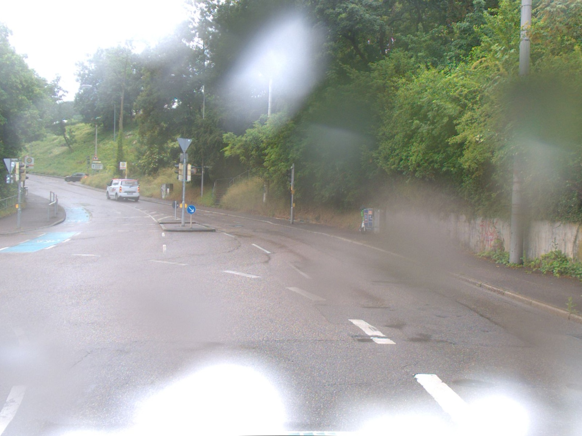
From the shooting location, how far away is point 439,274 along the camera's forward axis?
14103 mm

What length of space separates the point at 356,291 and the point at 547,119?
6.13 metres

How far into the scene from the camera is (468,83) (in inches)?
704

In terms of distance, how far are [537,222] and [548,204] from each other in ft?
2.82

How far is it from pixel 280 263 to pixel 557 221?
22.5 ft

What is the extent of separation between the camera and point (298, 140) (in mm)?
34872

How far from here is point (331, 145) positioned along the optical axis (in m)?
25.7

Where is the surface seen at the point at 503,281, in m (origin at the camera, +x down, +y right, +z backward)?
(1.25, 4.39, -12.18)

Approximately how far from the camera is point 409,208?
2407 centimetres

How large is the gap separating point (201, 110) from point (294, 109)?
891 inches

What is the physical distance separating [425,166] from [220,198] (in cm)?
2926

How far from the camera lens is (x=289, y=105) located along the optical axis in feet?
117

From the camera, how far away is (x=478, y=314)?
920 centimetres

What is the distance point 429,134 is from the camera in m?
19.9

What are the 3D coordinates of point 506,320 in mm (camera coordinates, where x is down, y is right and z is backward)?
(1463, 3240, -8858)

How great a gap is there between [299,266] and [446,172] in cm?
757

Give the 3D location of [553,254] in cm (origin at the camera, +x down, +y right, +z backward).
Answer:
(82, 626, -1410)

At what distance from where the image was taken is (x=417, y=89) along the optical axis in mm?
19904

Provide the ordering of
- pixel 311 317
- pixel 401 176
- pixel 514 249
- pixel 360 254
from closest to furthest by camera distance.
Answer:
pixel 311 317 < pixel 514 249 < pixel 360 254 < pixel 401 176

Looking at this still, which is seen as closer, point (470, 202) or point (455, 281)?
point (455, 281)

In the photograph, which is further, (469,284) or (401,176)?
(401,176)

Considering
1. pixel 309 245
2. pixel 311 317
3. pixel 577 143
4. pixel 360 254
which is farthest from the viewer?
pixel 309 245

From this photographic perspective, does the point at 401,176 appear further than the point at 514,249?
Yes
